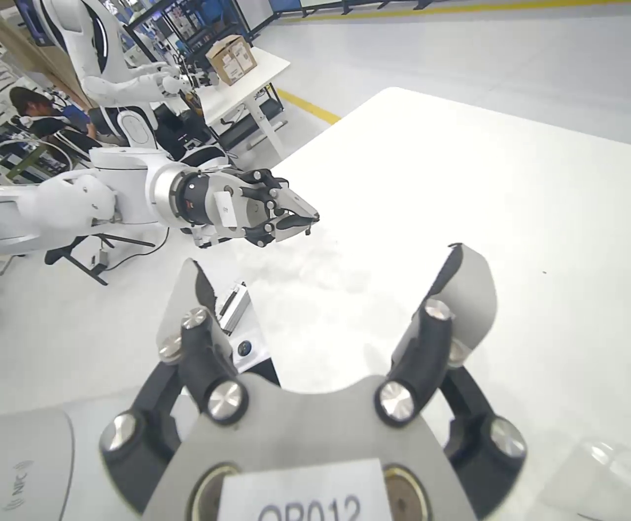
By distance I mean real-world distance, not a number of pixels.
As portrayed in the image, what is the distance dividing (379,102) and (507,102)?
1.17m

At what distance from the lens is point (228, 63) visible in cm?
135.6

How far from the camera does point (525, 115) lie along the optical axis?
1142mm

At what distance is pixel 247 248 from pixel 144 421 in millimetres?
435

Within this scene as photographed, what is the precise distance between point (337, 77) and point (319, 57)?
66.3 cm

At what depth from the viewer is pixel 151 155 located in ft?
0.85

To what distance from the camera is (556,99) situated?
3.660 ft

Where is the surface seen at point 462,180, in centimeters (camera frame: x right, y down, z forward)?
(24.1, -11.7, 37.3)

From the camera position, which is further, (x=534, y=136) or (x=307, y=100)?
(x=307, y=100)

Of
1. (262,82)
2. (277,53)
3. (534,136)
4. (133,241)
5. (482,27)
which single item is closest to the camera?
(534,136)

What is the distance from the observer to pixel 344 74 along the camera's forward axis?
2099 millimetres

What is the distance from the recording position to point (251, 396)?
0.06 m

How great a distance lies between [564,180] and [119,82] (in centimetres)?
177.5

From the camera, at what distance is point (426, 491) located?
4.6cm

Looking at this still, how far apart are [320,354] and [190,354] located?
27.5 cm

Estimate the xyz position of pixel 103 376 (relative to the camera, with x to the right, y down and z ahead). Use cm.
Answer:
(-140.2, 82.4, 141.0)

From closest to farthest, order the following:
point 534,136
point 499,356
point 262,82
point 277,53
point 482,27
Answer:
1. point 499,356
2. point 534,136
3. point 262,82
4. point 482,27
5. point 277,53

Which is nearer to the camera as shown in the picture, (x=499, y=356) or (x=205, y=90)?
(x=499, y=356)

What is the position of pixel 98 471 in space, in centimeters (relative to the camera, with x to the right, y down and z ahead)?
(-26.6, 26.7, 25.9)

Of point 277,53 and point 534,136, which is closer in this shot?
point 534,136

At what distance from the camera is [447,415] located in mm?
235

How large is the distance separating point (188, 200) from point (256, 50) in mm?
1939

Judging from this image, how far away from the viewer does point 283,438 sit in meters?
0.05
